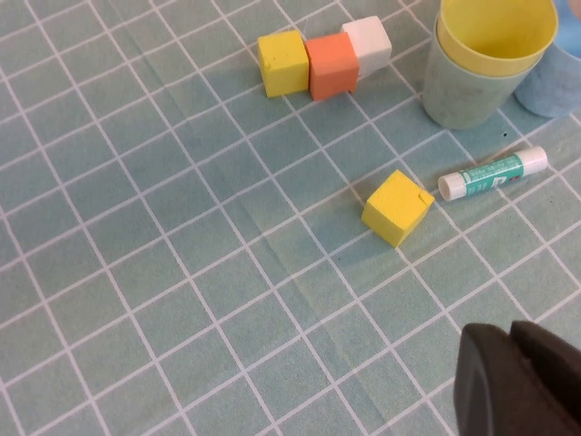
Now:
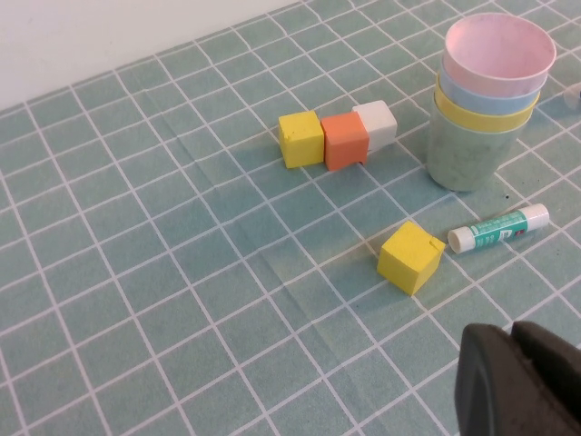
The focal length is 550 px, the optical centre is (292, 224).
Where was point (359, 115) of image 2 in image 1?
[349, 37]
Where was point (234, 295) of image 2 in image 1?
[211, 246]
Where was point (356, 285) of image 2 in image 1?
[338, 235]
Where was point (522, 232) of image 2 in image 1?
[517, 178]
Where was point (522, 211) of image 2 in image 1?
[519, 155]
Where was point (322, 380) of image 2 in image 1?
[301, 337]
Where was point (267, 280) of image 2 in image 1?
[245, 229]
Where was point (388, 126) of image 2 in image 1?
[381, 50]
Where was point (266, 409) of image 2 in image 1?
[244, 367]
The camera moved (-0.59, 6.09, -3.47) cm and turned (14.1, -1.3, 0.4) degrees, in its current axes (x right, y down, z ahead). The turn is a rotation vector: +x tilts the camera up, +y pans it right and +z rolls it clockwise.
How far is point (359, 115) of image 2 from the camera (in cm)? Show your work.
Match in image 1: (349, 37)
Lens distortion: small
With the camera's turn undone = (349, 37) rotated by (-14.1, 1.3, -0.4) degrees = (358, 178)
Disparity in y = 178 - 115 = 63 px
Pixels from centre = 178 - 224 = -46 px
Depth = (focal length * move down - pixels from centre * move ahead) / disparity = (550 * 6.09 - (-46) * (-3.47)) / 63 = (3349.5 - 159.62) / 63 = 3189.88 / 63 = 50.6 cm
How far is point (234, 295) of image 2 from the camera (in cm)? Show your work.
Match in image 1: (211, 246)
Lens distortion: small
With the camera's turn undone = (211, 246) rotated by (-14.1, 1.3, -0.4) degrees = (221, 386)
Disparity in y = 386 - 295 = 91 px
Pixels from centre = 386 - 224 = 162 px
Depth = (focal length * move down - pixels from centre * move ahead) / disparity = (550 * 6.09 - 162 * (-3.47)) / 91 = (3349.5 - (-562.14)) / 91 = 3911.64 / 91 = 43.0 cm
